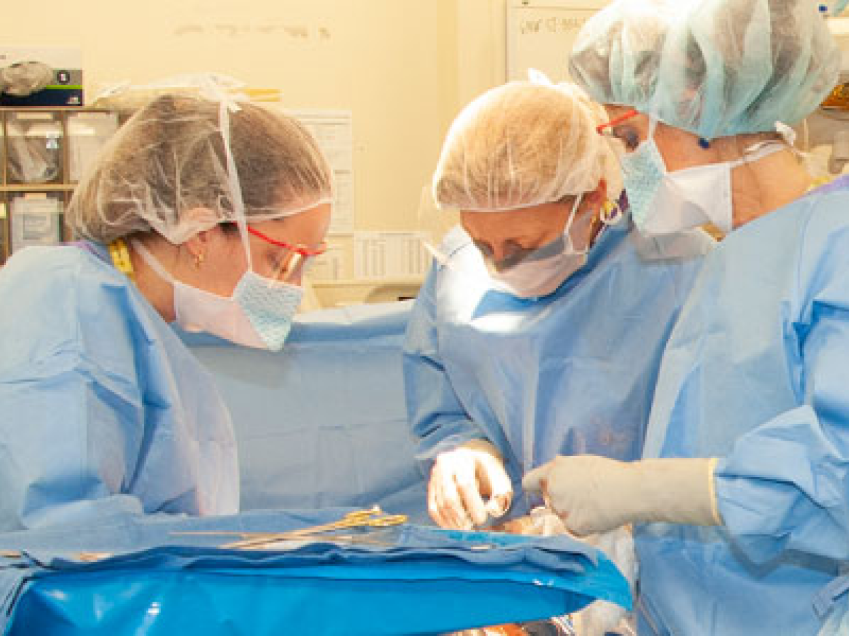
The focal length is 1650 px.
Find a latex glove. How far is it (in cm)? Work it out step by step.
Pixel: (626, 492)
Edges: (522, 485), (714, 493)
Apparent span = √((714 - 522)² + (493 - 485)²) = 192 px
Actual span ≈ 17.3 cm
Depth = focal length × actual span / apparent span = 1650 × 17.3 / 192 = 148.7 cm
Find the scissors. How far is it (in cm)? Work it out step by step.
Pixel: (313, 530)
Edges: (174, 532), (405, 515)
Apparent span = √((405 - 174)² + (532 - 515)²) = 232 px
Actual span ≈ 20.0 cm
Depth = focal length × actual span / apparent span = 1650 × 20.0 / 232 = 142.2 cm
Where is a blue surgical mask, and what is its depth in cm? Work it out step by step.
Pixel: (236, 311)
Edges: (132, 246), (290, 322)
Apparent span = √((290 - 132)² + (322 - 246)²) = 175 px
Actual span ≈ 19.2 cm
Depth = focal length × actual span / apparent span = 1650 × 19.2 / 175 = 181.0 cm
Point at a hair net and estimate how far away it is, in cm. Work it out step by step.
Pixel: (199, 170)
Edges: (75, 191), (319, 150)
Apparent span = √((319 - 75)² + (191 - 150)²) = 247 px
Actual span ≈ 25.6 cm
Depth = focal length × actual span / apparent span = 1650 × 25.6 / 247 = 171.0 cm
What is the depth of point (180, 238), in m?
1.713
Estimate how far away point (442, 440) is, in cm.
203.1
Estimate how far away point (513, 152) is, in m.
1.845
